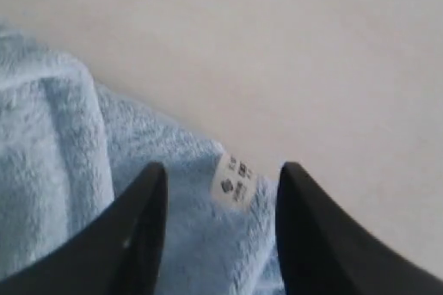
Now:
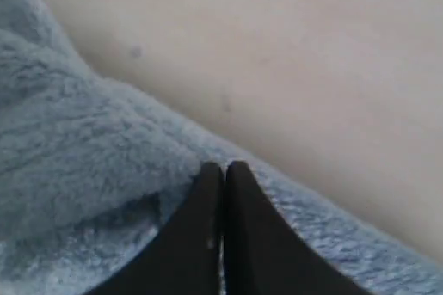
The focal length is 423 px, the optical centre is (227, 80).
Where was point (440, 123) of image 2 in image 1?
[212, 64]
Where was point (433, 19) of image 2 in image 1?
[202, 1]
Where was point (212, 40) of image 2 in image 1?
[57, 19]
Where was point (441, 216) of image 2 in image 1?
[217, 121]
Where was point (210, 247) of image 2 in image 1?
on the gripper
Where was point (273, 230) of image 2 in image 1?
on the gripper
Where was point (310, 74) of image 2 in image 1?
[127, 38]
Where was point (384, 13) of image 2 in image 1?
out of view
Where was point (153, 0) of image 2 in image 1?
out of view
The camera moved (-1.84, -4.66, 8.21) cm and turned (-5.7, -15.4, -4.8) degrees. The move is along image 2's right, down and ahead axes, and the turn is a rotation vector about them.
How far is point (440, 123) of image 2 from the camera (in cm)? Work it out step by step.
Match in image 1: (212, 64)
Lens distortion: small
Corrected for the turn = (212, 64) rotated by (5.7, 15.4, 4.8) degrees = (331, 24)
Parallax in x = 331 - 440 = -109 px
Pixels from centre = 331 - 227 = 104 px
Depth = (focal length * move right - pixels from centre * move ahead) / parallax = (423 * (-1.84) - 104 * 8.21) / (-109) = (-778.32 - 853.84) / (-109) = -1632.16 / (-109) = 15.0 cm
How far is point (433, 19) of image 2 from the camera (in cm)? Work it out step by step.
Match in image 1: (202, 1)
Lens distortion: small
Corrected for the turn = (202, 1) rotated by (5.7, 15.4, 4.8) degrees = (327, -43)
Parallax in x = 327 - 433 = -106 px
Pixels from centre = 327 - 227 = 100 px
Depth = (focal length * move right - pixels from centre * move ahead) / parallax = (423 * (-1.84) - 100 * 8.21) / (-106) = (-778.32 - 821) / (-106) = -1599.32 / (-106) = 15.1 cm
